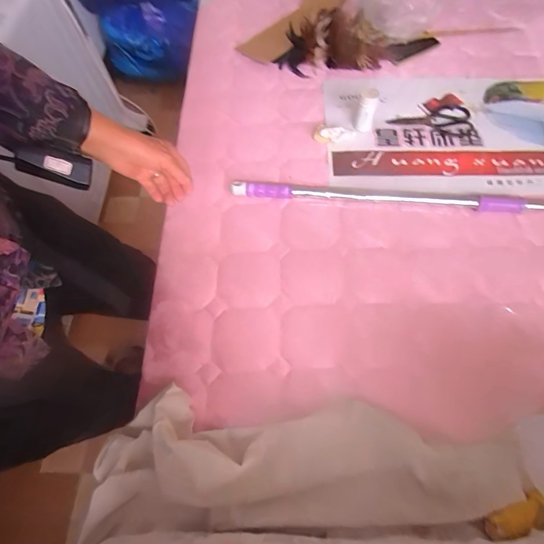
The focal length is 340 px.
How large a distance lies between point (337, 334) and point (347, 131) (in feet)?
1.606

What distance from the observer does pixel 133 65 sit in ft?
5.034

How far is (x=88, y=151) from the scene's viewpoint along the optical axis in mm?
400

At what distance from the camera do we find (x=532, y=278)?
657 millimetres

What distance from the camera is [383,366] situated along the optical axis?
58.3 centimetres

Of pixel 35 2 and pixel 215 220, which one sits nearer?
pixel 215 220

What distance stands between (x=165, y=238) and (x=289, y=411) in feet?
1.437

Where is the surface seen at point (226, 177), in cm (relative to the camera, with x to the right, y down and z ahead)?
(-10.5, -22.2, 80.4)

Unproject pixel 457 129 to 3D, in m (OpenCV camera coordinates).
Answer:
(0.458, -0.350, 0.829)

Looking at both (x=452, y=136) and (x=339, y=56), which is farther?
(x=339, y=56)

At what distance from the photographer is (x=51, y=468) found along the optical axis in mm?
953

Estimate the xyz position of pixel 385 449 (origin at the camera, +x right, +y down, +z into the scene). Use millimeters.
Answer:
(179, 280, 527)

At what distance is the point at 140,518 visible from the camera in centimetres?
49.8

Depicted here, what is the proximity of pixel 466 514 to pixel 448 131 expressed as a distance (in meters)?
0.795

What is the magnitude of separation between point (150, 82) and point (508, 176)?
152.3 cm

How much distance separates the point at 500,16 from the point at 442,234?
84.4cm

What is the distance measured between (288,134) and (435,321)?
55.8 cm

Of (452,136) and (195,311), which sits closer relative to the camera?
(195,311)

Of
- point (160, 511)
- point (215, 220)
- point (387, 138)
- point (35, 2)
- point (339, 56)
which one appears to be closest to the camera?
point (160, 511)

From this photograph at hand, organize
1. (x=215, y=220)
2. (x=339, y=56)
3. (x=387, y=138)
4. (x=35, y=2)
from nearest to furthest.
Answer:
1. (x=215, y=220)
2. (x=387, y=138)
3. (x=339, y=56)
4. (x=35, y=2)

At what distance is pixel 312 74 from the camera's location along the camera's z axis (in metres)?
0.926

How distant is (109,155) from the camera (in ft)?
1.357

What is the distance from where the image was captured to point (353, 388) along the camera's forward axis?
1.875ft
